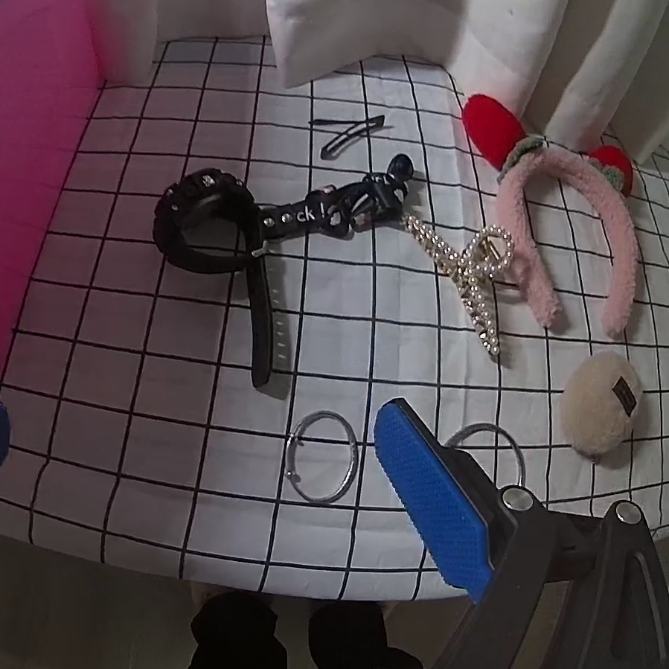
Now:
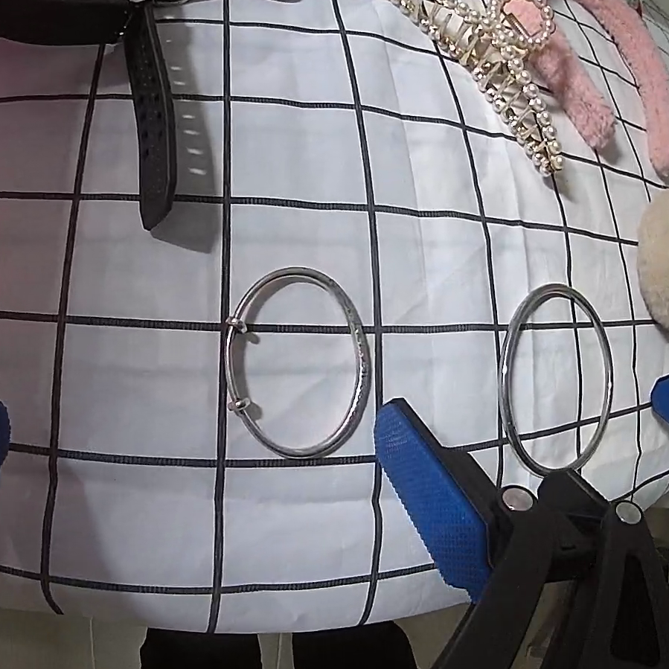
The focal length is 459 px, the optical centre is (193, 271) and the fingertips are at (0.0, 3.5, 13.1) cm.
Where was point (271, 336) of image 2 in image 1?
[309, 443]
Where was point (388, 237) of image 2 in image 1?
[377, 396]
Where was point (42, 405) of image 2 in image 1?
[193, 467]
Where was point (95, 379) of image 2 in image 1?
[221, 456]
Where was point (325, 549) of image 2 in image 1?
[325, 549]
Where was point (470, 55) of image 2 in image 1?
[456, 273]
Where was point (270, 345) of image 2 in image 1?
[308, 447]
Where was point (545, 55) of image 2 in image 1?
[516, 262]
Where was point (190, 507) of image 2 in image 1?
[258, 521]
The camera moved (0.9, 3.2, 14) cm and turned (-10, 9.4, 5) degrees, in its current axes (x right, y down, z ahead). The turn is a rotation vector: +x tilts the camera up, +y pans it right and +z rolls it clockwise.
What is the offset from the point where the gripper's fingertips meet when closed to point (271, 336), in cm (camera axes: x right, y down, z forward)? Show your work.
Same point in image 1: (309, 443)
Lens distortion: too large to triangulate
Estimated depth ≈ 12.9 cm
Right of the camera = (x - centre x) × depth / focal length = (271 - 193) × 12.9 / 459 = 2.2 cm
Down from the camera = (y - centre y) × depth / focal length = (336 - 271) × 12.9 / 459 = 1.8 cm
From the fingertips = (right, down, depth) - fingertips = (2.2, 1.8, 12.9) - (0.0, 3.5, 13.1) = (2.2, -1.7, -0.2) cm
Between the fingers? maybe
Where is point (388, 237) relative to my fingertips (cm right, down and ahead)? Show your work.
Same point in image 1: (377, 396)
Lens distortion: too large to triangulate
Estimated depth ≈ 13.8 cm
Right of the camera ≈ 6.3 cm
Down from the camera ≈ -1.1 cm
From the fingertips = (right, down, depth) - fingertips = (6.3, -1.1, 13.8) - (0.0, 3.5, 13.1) = (6.3, -4.6, 0.7) cm
Between the fingers? no
